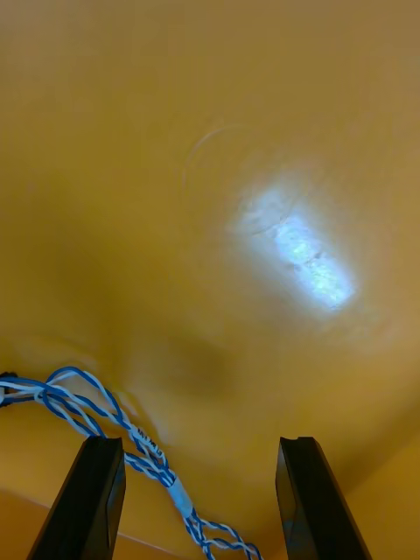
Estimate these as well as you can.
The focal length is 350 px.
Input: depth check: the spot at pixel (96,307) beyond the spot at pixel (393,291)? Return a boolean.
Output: false
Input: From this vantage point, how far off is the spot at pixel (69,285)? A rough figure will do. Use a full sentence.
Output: The spot at pixel (69,285) lies at roughly 4 inches from the camera.
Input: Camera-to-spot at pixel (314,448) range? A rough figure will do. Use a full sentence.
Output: In camera coordinates, the spot at pixel (314,448) has a depth of 4 inches.
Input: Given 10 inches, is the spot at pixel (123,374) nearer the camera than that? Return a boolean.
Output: true
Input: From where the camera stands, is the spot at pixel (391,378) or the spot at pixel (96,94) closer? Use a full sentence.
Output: In the comparison between the spot at pixel (391,378) and the spot at pixel (96,94), the closer to the camera is the spot at pixel (96,94).
